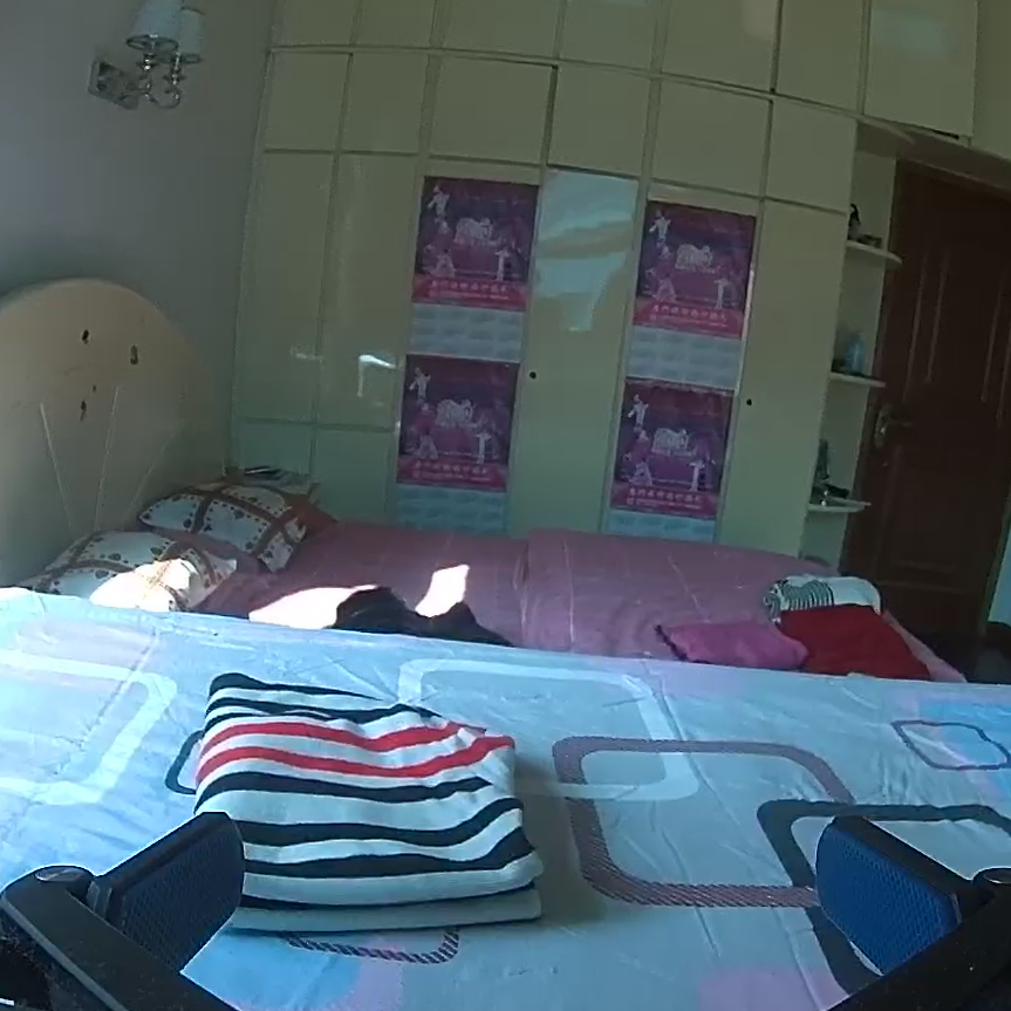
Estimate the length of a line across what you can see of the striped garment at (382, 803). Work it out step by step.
Physical size ≈ 22.3 cm
Edges: (193, 803), (523, 803)
Size in pixels = 523 - 193 = 330 px
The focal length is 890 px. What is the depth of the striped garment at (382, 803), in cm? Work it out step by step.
Distance = focal length × physical size / size in pixels = 890 × 22.3 / 330 = 60.1 cm
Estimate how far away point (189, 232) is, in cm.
236.1
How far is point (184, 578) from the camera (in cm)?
163.2
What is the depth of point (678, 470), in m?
3.166
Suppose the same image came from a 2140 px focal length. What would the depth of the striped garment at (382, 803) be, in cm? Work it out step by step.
Distance = focal length × physical size / size in pixels = 2140 × 22.3 / 330 = 144.6 cm
